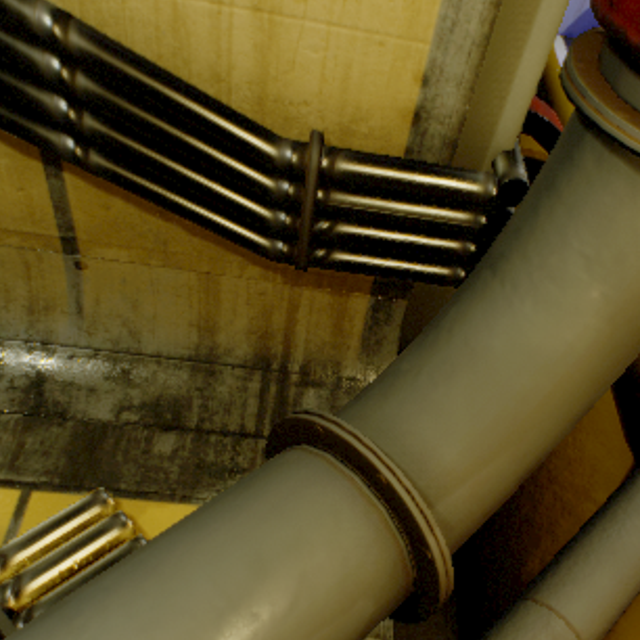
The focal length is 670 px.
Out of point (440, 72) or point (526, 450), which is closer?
point (526, 450)

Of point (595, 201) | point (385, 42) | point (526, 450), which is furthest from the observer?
point (385, 42)

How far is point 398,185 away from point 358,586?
1.16 meters

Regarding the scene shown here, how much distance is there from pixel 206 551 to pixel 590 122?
1233mm

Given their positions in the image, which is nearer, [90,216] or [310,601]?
[310,601]

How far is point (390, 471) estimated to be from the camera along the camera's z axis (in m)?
1.48

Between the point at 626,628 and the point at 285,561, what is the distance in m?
1.15

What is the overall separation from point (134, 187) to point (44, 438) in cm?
94

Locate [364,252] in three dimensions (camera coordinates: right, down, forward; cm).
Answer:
(16, -20, 224)

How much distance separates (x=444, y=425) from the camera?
1633 mm

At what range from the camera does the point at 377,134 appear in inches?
80.8

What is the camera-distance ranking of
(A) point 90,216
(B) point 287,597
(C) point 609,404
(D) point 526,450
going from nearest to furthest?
(B) point 287,597, (D) point 526,450, (A) point 90,216, (C) point 609,404

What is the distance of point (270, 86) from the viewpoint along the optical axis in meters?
1.98

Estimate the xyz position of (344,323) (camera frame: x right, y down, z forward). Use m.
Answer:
(0.10, 0.03, 2.55)

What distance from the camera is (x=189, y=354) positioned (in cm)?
256

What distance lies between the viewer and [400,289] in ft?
8.08

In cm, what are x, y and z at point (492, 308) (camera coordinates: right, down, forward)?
(45, -2, 172)

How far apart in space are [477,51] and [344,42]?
13.9 inches

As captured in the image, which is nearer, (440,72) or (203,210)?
(440,72)

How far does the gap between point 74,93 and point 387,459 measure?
4.13ft

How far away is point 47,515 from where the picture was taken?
7.10 ft

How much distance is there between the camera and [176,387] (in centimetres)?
254

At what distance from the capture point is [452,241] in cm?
217
